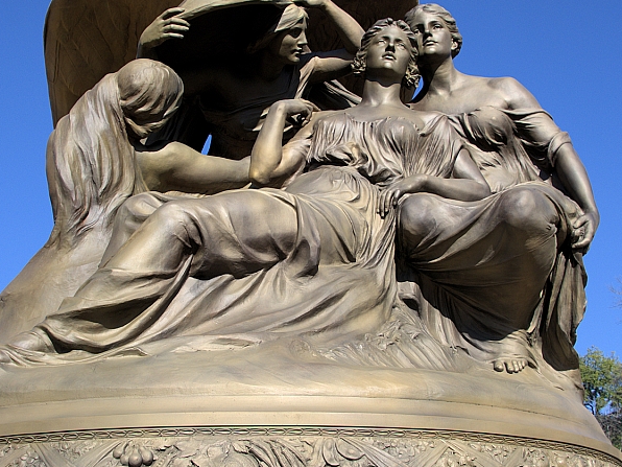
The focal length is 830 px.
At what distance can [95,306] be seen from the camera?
3834mm

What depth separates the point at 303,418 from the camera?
3385mm

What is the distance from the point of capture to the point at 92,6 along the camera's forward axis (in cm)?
599

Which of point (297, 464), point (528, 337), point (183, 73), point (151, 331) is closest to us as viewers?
point (297, 464)

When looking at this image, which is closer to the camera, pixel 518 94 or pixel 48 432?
pixel 48 432

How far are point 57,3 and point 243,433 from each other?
151 inches

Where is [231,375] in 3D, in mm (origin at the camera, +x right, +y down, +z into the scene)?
(-333, 592, 3468)

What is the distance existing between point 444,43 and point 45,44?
117 inches

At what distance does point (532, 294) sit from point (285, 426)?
5.87 feet

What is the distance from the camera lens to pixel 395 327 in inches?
169

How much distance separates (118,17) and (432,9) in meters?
2.28

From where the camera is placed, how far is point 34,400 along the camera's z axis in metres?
3.60

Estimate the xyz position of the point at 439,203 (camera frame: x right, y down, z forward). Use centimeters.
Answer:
(70, -16, 452)

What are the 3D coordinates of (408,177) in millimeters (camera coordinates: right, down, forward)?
(567, -328, 4849)

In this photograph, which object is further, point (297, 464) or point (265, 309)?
point (265, 309)

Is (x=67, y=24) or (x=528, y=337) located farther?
(x=67, y=24)

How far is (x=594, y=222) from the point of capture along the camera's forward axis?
192 inches

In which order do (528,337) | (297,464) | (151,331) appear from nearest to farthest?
(297,464)
(151,331)
(528,337)

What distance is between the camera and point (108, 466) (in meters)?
3.29

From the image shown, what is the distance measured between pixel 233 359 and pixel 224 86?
294cm

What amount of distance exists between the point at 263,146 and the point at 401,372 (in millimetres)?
1955

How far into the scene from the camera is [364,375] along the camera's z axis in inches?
141

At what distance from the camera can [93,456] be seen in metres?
3.33
